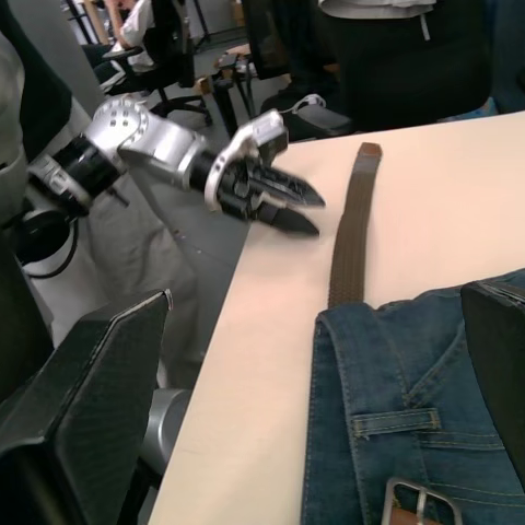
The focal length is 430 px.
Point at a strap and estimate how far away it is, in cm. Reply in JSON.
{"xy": [347, 278], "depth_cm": 37.3}
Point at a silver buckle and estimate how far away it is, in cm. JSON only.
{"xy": [394, 481], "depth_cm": 23.2}
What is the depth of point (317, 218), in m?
0.477
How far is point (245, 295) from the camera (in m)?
0.415
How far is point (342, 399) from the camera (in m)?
0.278
